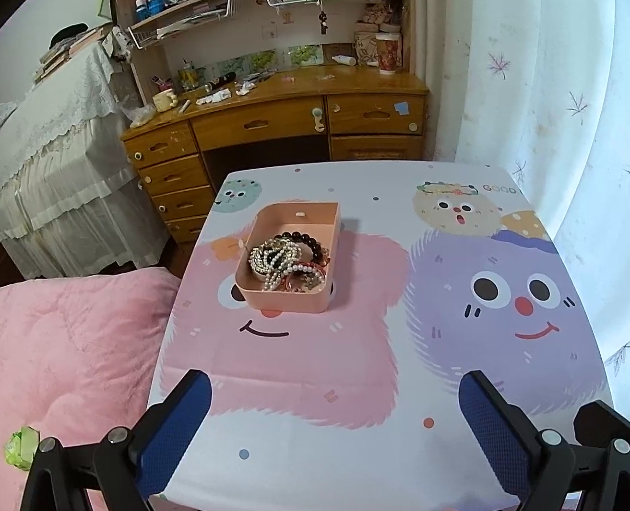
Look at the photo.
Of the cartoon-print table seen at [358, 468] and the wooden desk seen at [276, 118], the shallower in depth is the cartoon-print table.
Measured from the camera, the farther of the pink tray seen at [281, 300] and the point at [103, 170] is the point at [103, 170].
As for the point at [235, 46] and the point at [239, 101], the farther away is the point at [235, 46].
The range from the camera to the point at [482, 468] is 22 centimeters.
